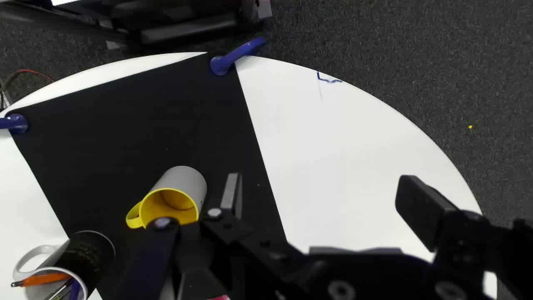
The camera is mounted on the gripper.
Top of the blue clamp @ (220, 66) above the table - 1.8 centimeters
